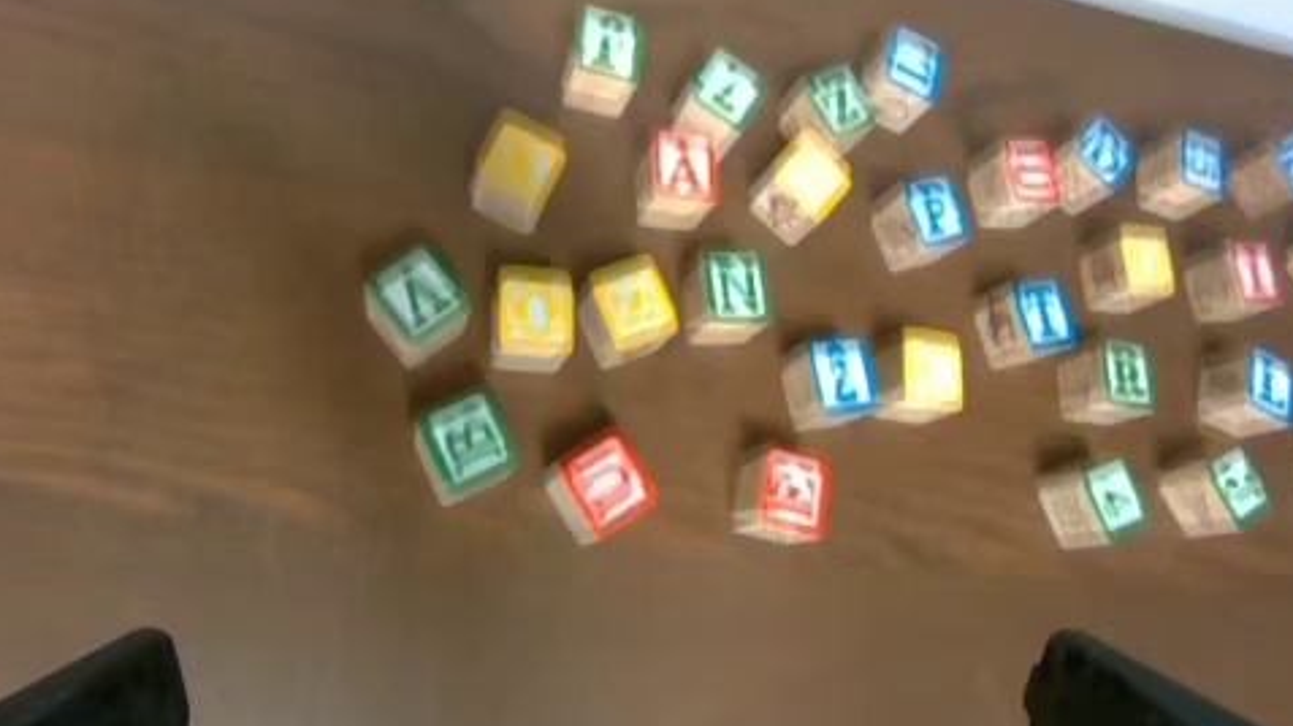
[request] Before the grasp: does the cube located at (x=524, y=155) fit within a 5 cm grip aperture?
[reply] Yes.
